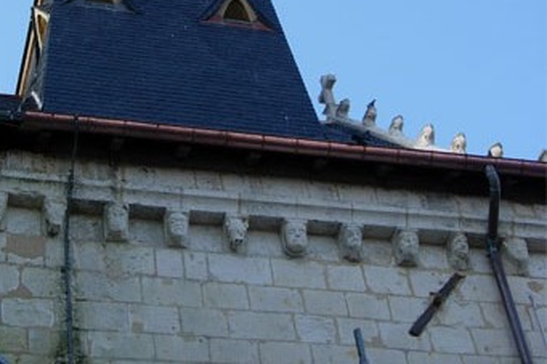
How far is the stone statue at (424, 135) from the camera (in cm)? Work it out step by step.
Endpoints: (427, 123), (427, 148)
Actual size ≈ 21.5 cm
Apparent size = 148 - 123 = 25 px
Focal length ≈ 1370 px
Depth = focal length * actual size / apparent size = 1370 * 21.5 / 25 = 1178.2 cm
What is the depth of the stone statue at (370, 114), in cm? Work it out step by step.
Endpoints: (373, 99), (369, 126)
Actual size ≈ 27.0 cm
Apparent size = sqrt((373 - 369)^2 + (126 - 99)^2) = 27 px
Depth = focal length * actual size / apparent size = 1370 * 27.0 / 27 = 1370.0 cm
